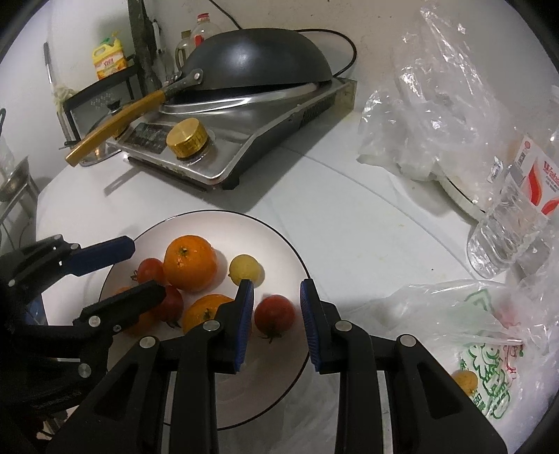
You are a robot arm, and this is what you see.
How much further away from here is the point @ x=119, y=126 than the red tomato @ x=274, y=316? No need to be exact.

9 centimetres

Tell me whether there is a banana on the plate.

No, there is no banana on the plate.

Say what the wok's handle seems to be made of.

It seems to be made of wood.

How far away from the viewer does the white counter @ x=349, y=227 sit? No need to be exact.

21 centimetres

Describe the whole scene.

A black robotic gripper reaches over a white plate of round red, orange and yellow produce on a white counter. Behind it, a dark wok rests on a silver stove with a gold-coloured knob. Clear plastic bags and a clear container sit on the right.

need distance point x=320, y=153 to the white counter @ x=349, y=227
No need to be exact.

14 centimetres

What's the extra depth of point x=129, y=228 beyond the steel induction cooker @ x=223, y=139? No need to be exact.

3 centimetres

